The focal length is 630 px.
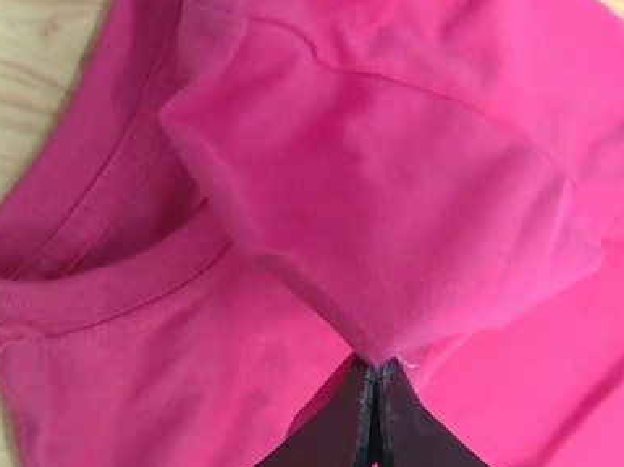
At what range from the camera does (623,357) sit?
364 millimetres

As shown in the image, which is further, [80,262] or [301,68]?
[301,68]

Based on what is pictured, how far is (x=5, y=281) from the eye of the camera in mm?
193

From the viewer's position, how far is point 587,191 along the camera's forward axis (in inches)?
12.21

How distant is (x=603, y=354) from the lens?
35.4 centimetres

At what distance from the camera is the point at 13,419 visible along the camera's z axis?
20.1 centimetres

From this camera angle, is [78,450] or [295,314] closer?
[78,450]

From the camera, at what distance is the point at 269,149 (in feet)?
0.764

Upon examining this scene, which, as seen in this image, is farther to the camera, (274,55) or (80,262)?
(274,55)

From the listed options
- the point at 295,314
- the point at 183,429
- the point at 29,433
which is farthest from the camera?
the point at 295,314

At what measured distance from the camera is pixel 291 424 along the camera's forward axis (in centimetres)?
25.2

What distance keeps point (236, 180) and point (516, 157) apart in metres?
0.126

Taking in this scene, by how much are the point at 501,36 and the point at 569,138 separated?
7.0 centimetres

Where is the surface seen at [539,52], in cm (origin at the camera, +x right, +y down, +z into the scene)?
(10.5, -8.3, 28.8)

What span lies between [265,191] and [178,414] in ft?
0.279

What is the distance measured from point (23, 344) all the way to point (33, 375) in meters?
0.010

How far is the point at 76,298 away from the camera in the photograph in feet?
0.661

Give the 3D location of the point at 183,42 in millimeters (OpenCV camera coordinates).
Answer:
(-41, -61, 213)

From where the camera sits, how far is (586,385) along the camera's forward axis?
0.350 m

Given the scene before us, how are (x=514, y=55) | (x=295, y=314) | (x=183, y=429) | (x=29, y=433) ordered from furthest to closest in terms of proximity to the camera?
(x=514, y=55) → (x=295, y=314) → (x=183, y=429) → (x=29, y=433)

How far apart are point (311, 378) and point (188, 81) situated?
0.404 feet

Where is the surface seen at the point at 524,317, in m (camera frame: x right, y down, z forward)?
(0.110, 0.043, 0.315)

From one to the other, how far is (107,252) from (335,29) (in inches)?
4.48
